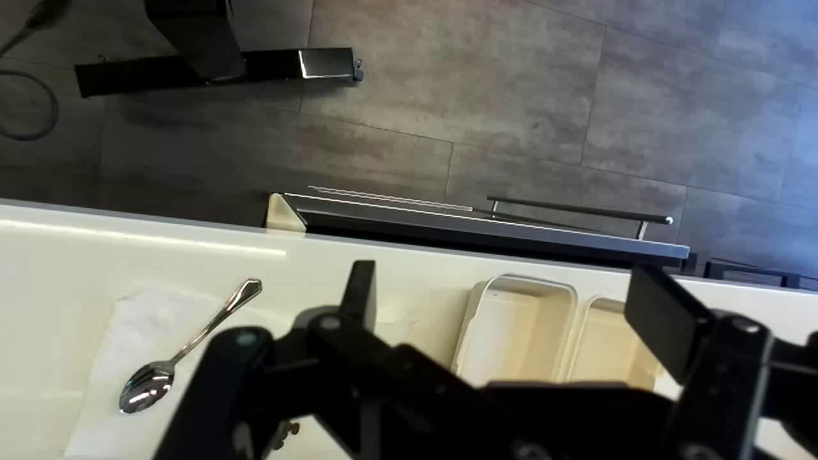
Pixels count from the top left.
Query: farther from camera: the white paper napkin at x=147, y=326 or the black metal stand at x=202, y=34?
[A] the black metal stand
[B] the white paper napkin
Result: A
